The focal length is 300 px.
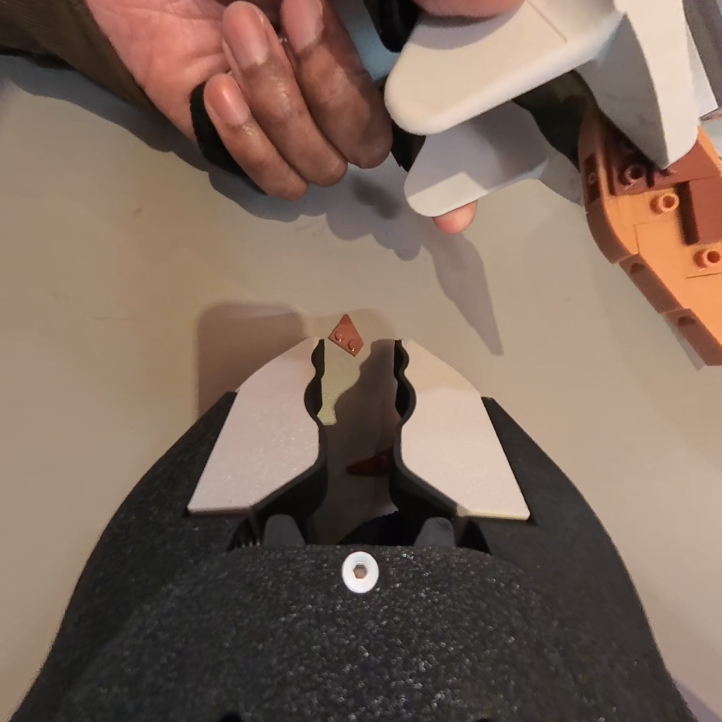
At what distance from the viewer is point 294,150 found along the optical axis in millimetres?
111

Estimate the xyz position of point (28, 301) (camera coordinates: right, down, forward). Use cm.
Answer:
(-14.0, -2.5, 12.8)

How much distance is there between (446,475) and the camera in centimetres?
7.1

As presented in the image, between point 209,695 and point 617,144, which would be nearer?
point 209,695

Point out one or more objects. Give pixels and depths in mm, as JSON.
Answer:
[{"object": "shiny metal screw", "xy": [360, 572], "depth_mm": 52}]

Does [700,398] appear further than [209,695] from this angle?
Yes

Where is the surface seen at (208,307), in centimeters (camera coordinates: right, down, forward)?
(-7.1, -2.5, 14.2)

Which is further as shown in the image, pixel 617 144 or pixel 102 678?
pixel 617 144

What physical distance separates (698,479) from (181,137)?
345mm

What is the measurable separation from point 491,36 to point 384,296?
3.98 inches

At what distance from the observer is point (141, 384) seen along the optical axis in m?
0.130

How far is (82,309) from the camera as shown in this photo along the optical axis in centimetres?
13.1

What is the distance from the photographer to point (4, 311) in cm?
12.5

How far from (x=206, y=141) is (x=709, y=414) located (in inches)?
12.17

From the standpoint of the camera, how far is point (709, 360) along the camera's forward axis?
0.271 feet

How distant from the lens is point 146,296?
5.41 inches

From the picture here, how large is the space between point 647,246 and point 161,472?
13.3 cm

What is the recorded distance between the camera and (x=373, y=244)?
0.165 m
